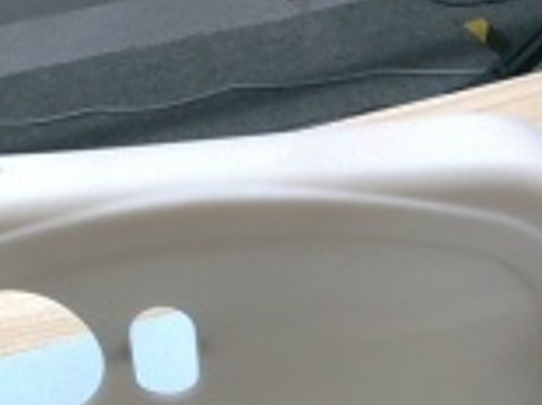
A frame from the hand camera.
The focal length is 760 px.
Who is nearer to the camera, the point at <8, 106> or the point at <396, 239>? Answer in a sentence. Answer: That would be the point at <396, 239>.
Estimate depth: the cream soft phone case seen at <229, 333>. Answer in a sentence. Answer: The cream soft phone case seen at <229, 333> sits about 81 mm away.
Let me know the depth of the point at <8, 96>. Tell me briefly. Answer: 1469 mm from the camera.
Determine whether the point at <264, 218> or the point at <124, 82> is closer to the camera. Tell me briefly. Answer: The point at <264, 218>, I think.
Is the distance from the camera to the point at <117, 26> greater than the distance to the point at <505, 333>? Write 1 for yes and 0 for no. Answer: 1
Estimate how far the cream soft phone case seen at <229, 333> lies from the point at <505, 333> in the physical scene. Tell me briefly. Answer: Close to 30 mm.
